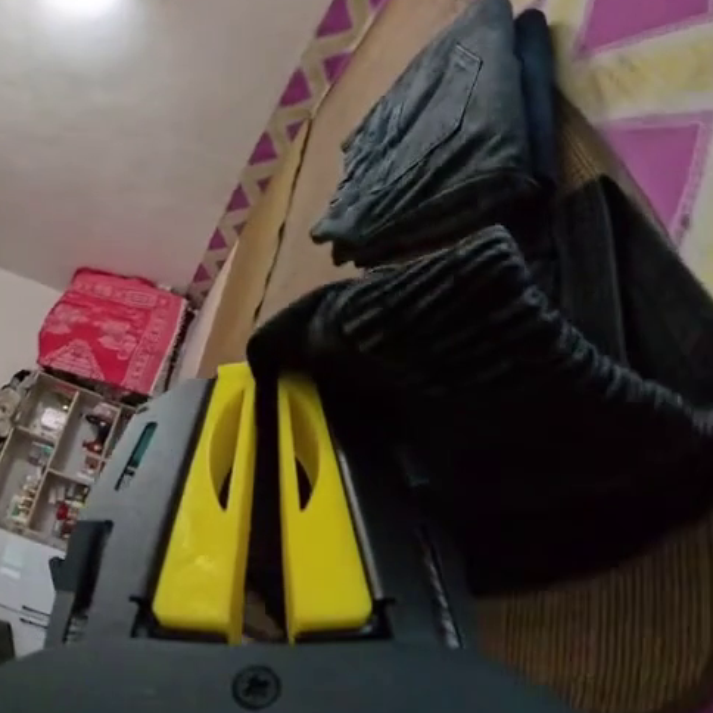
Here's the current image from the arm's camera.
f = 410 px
Compare pixel [460, 193] with pixel [212, 217]: which one is closer to the camera? Format: JSON
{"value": "pixel [460, 193]"}
the depth at pixel [11, 397]? In metres, please. Format: JSON
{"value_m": 2.47}
How far would I have to move to get from pixel [156, 16] to pixel [202, 264] in a straight line? In metres, please. Format: JSON
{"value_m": 1.84}
Pixel [156, 16] and pixel [78, 467]: which is further from the camera? Format: JSON
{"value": "pixel [78, 467]"}
What's the camera's distance to pixel [202, 264]? In metres, please. Format: JSON
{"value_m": 2.99}
Give me the depth of pixel [95, 6]. In metres, please. Format: JSON
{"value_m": 1.31}
Pixel [212, 217] and pixel [460, 193]: distance? In metres, please. Format: JSON
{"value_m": 2.59}
How far apart are pixel [11, 397] and pixel [78, 467] in real space, point to point? In metres, please. Format: JSON
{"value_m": 0.80}
